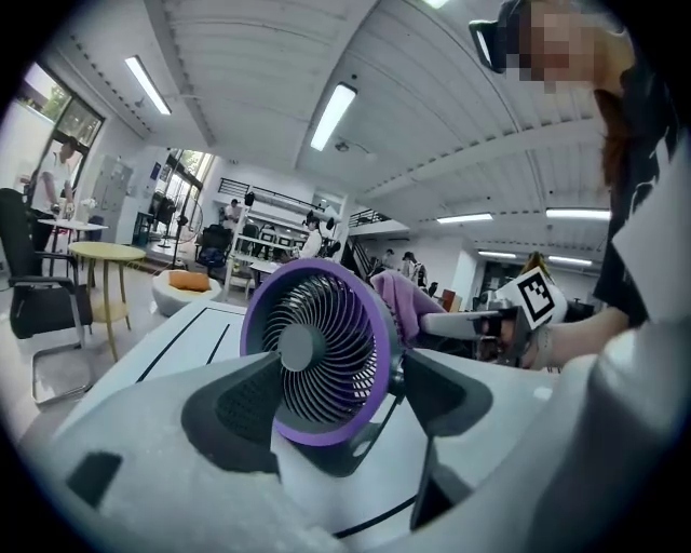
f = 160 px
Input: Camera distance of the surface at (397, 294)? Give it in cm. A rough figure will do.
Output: 19cm
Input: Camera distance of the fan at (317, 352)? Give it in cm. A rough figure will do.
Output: 12cm
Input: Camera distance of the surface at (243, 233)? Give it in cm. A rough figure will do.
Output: 266cm
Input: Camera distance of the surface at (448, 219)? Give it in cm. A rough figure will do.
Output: 305cm
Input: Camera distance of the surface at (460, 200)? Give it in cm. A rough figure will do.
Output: 284cm
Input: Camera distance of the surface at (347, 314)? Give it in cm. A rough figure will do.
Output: 13cm
